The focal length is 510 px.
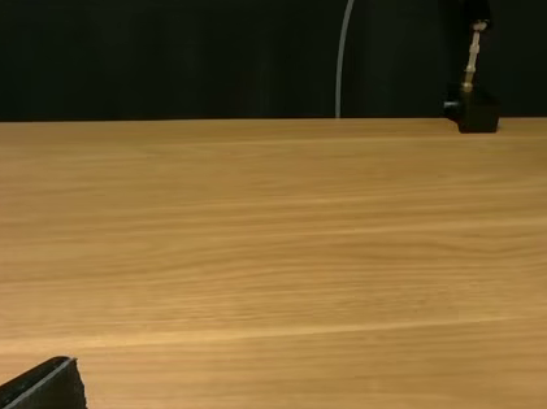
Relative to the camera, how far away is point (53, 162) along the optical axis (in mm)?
515

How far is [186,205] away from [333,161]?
159 mm

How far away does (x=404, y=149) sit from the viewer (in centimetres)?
54.1

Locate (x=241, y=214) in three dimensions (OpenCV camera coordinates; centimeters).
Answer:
(-2.6, 0.9, 43.1)

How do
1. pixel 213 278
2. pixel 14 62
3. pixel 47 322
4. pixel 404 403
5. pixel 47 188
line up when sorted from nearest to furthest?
pixel 404 403 → pixel 47 322 → pixel 213 278 → pixel 47 188 → pixel 14 62

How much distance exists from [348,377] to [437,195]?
23.1 centimetres

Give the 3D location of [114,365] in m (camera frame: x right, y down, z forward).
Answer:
(-0.089, 0.092, 0.295)

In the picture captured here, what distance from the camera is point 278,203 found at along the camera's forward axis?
17.61 inches

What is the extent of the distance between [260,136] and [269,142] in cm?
1.6

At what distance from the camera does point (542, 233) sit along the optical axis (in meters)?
0.40

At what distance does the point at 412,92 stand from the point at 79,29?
16.38 inches

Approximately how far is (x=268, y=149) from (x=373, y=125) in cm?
14.2

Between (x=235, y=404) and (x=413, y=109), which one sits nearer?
(x=235, y=404)

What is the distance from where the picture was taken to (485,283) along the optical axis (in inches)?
13.76

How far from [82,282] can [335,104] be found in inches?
16.45

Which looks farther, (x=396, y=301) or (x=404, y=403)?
(x=396, y=301)

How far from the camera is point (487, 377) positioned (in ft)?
0.91

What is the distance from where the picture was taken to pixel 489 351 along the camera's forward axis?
29.5 cm

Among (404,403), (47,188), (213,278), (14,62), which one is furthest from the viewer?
(14,62)

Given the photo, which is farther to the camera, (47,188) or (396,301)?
(47,188)

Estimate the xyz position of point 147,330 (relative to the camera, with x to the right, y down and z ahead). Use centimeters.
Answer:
(-7.7, 7.8, 31.8)

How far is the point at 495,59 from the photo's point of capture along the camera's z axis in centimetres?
66.0

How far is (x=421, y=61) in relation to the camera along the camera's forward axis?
0.65 meters
